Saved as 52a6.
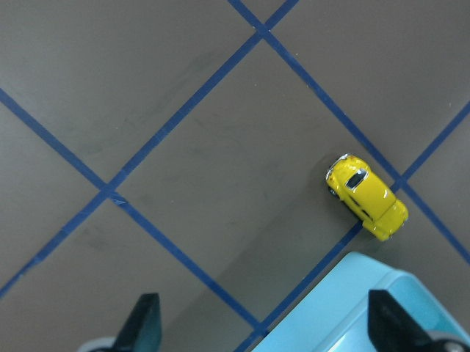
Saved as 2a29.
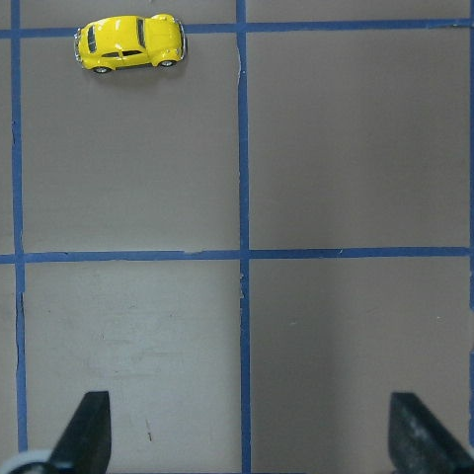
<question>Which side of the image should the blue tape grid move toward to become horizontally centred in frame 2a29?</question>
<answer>right</answer>
